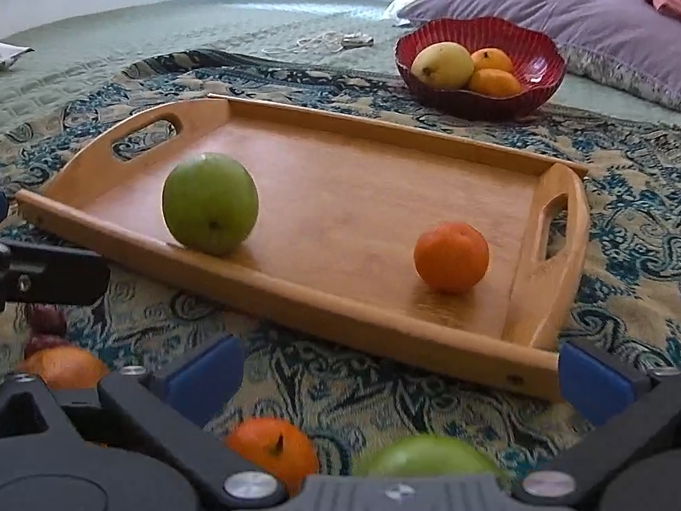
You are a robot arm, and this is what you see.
Does the pear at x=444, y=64 lie farther from the camera than the green apple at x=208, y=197, or closer to it? Format: JSON
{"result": "farther"}
If the robot picked up the green apple, which horizontal direction would it need to carry it to reach the pear? Format: JSON
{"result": "right"}
For the pear to reach the tray at x=349, y=188, which vertical direction in the image does it need to move? Format: JSON
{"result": "down"}
